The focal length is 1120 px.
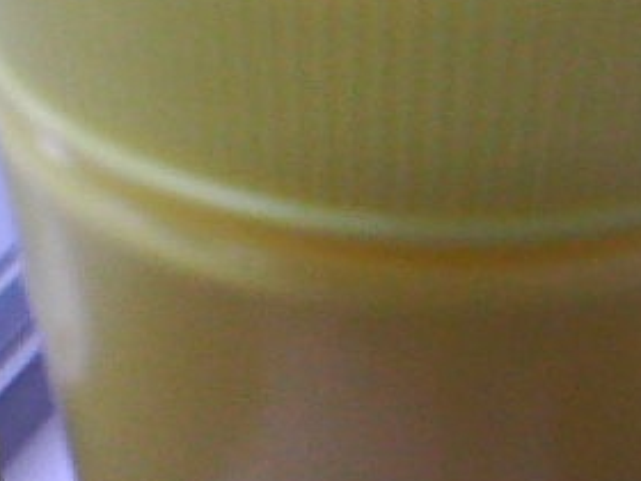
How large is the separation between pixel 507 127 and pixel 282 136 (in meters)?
0.014

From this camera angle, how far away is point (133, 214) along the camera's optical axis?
0.256 ft

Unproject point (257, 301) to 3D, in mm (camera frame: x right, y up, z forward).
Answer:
(-4, -4, 75)

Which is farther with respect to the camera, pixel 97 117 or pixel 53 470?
pixel 53 470

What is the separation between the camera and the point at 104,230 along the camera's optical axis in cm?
8.0

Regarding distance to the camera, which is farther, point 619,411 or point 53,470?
point 53,470

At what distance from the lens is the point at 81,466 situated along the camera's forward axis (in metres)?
0.102

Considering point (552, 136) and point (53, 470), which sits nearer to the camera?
point (552, 136)

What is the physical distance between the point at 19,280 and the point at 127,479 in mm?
133

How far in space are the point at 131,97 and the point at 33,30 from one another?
10mm

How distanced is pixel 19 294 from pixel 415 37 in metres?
0.165

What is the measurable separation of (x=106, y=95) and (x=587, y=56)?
0.106 ft

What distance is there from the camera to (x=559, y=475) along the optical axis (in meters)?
0.082

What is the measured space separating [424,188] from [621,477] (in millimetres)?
29

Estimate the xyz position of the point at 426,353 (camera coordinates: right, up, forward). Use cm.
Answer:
(0.7, -0.8, 7.5)

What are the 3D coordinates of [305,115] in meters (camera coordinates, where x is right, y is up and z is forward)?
(-0.001, 0.008, 0.071)

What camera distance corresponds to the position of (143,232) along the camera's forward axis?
0.256ft

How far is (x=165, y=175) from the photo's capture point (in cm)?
7.6

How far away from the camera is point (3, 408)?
220 millimetres

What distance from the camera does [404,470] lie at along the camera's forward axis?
8.0 cm

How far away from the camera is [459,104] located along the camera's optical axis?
7.0 centimetres
